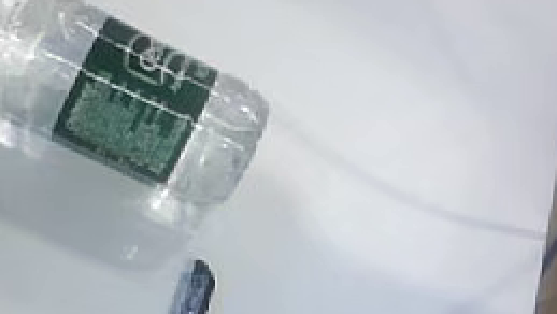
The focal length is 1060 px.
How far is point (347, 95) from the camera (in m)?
0.587
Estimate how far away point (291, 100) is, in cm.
56.7
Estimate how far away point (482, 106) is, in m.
0.636
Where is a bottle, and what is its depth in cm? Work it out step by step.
Location: (54, 63)
Edges: (26, 127), (86, 5)
Size in pixels = √((86 - 26)² + (127 - 5)²) = 136 px
Physical size ≈ 6.1 cm
Depth = focal length × physical size / size in pixels = 1060 × 6.1 / 136 = 47.5 cm
